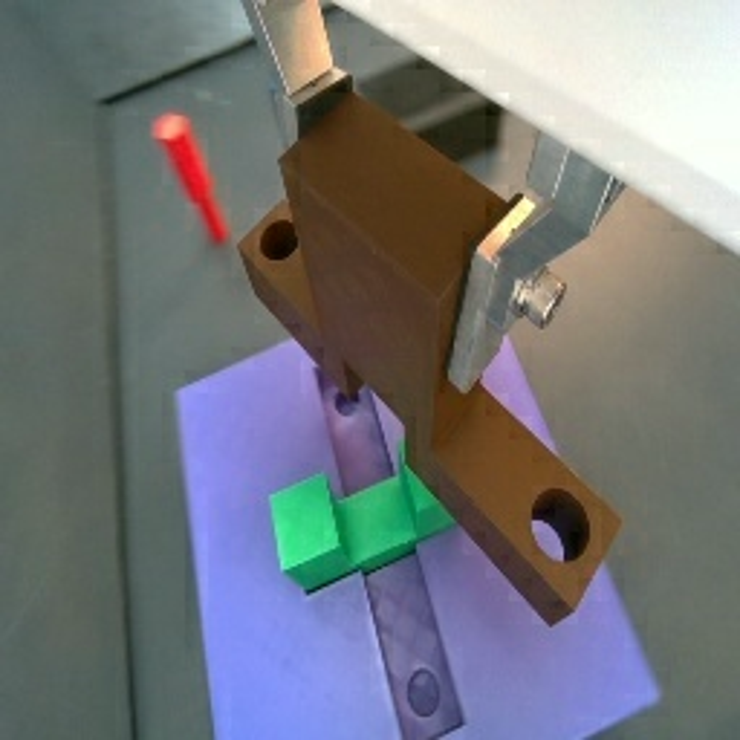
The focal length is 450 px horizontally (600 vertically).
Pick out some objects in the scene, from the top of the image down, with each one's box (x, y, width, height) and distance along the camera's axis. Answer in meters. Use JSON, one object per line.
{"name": "red plastic peg", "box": [153, 113, 75, 130], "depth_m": 0.352}
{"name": "purple square board", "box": [176, 341, 483, 399], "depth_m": 0.257}
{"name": "green plastic block", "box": [399, 445, 55, 96], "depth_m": 0.236}
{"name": "green plastic block", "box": [272, 474, 81, 116], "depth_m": 0.223}
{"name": "green plastic block", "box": [335, 477, 81, 95], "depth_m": 0.268}

